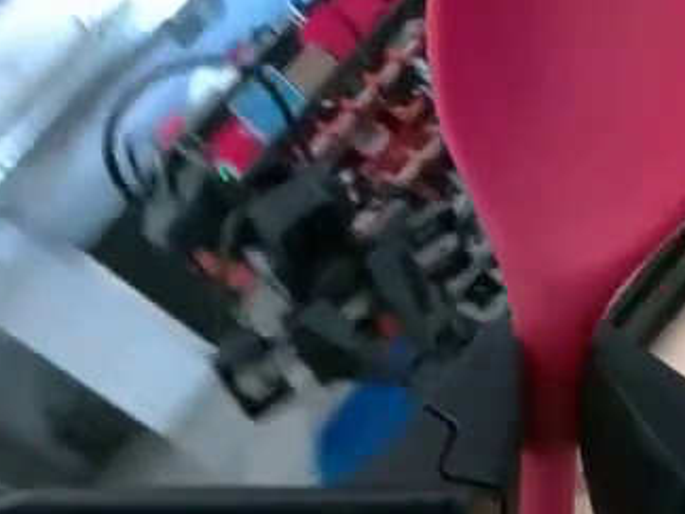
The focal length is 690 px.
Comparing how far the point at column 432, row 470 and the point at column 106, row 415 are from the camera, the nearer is the point at column 432, row 470.
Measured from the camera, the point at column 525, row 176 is 0.09 metres away.
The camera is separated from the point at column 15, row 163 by 4.25 metres.
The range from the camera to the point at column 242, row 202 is 0.46 metres.
